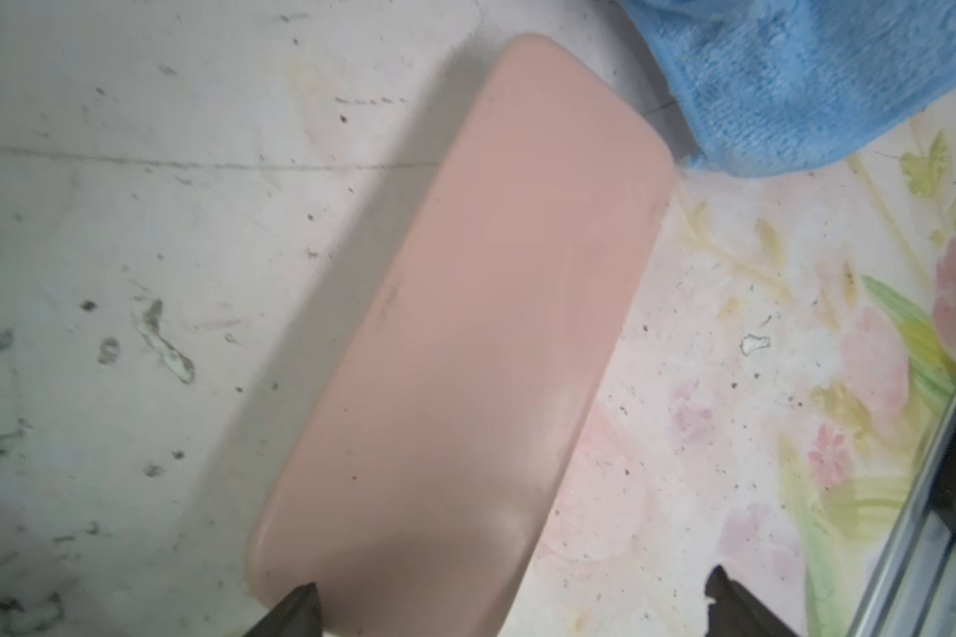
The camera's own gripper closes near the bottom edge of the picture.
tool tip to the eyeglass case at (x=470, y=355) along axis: 3.9 cm
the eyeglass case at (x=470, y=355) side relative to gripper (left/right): Left
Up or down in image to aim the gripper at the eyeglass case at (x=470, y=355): Up
